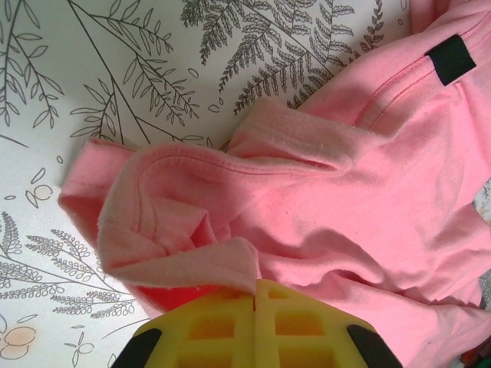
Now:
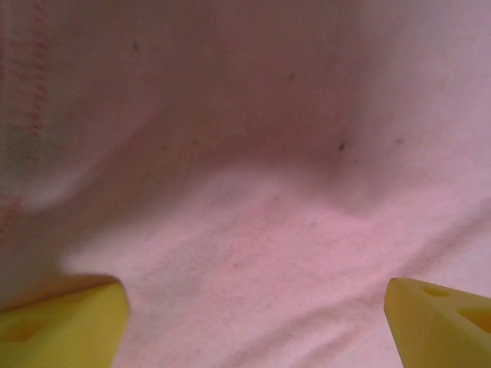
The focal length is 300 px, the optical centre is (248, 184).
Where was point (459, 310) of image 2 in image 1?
on the gripper
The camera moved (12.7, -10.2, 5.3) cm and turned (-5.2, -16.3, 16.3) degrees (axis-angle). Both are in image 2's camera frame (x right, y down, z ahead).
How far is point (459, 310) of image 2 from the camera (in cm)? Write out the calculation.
Same point in image 1: it moves with the camera, so can't triangulate
Estimated depth ~ 7.1 cm
